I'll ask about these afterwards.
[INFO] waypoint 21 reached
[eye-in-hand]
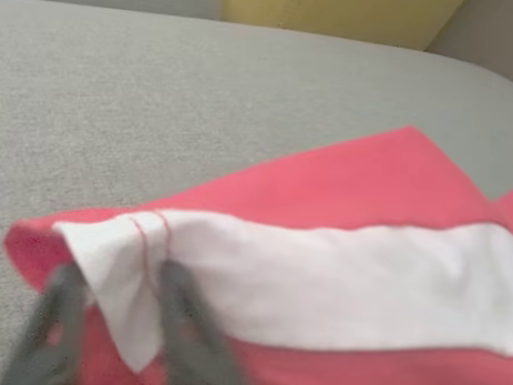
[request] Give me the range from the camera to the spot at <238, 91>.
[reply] 0.345 m
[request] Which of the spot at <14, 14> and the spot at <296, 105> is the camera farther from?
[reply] The spot at <296, 105>
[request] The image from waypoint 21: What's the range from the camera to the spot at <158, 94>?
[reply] 0.302 m
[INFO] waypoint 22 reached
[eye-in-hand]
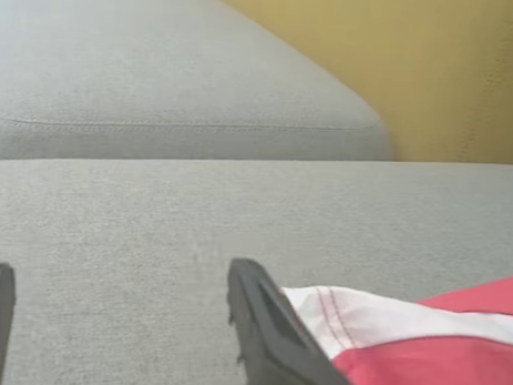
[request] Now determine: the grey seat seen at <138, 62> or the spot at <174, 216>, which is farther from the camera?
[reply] The grey seat seen at <138, 62>
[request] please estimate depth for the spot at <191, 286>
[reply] 0.302 m
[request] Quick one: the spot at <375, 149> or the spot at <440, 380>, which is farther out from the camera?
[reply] The spot at <375, 149>
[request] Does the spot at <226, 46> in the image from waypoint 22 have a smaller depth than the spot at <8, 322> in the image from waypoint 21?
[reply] No
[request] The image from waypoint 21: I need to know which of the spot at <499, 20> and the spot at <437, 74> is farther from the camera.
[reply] The spot at <499, 20>
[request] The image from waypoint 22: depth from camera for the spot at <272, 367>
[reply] 0.083 m
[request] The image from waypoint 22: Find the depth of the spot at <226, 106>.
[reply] 0.685 m
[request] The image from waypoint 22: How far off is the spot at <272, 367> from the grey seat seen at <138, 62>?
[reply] 0.682 m
